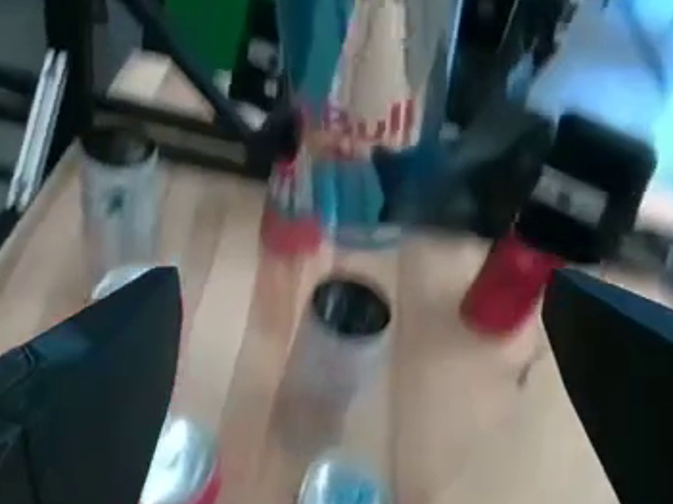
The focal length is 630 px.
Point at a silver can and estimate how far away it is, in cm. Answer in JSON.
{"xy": [121, 183], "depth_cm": 46.1}
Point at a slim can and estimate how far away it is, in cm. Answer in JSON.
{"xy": [181, 489], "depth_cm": 33.4}
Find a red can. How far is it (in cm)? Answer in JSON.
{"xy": [509, 284], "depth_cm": 54.8}
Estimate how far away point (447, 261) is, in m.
0.669
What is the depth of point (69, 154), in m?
0.654
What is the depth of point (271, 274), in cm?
60.5
